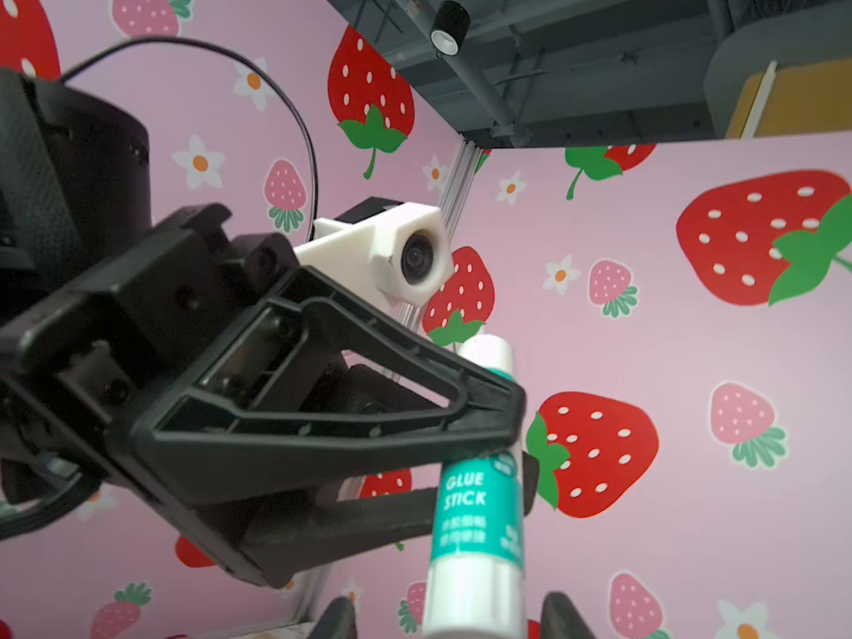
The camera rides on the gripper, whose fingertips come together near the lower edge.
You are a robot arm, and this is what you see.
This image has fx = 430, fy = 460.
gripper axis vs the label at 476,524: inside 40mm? Yes
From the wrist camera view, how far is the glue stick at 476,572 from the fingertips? About 23mm
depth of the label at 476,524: About 87mm
